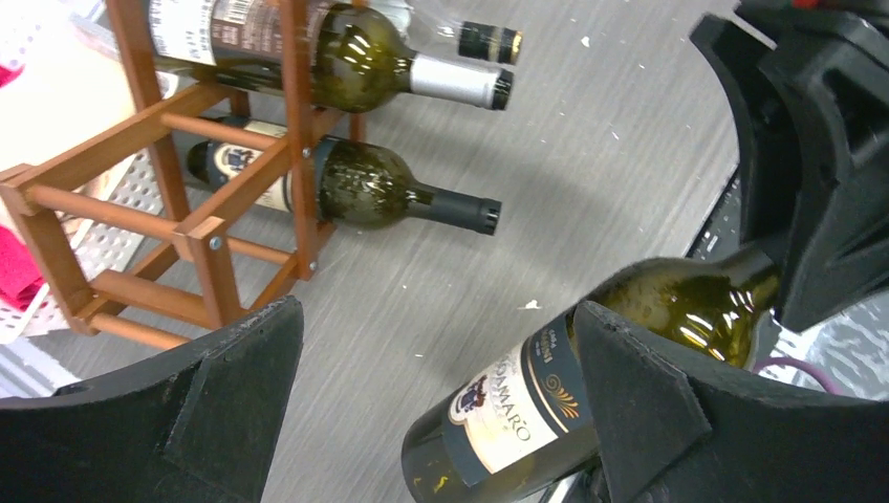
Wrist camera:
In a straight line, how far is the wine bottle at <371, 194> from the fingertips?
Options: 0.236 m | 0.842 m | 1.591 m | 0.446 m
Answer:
0.236 m
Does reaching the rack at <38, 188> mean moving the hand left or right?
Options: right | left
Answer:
left
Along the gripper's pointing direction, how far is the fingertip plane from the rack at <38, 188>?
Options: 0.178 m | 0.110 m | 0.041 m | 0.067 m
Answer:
0.110 m
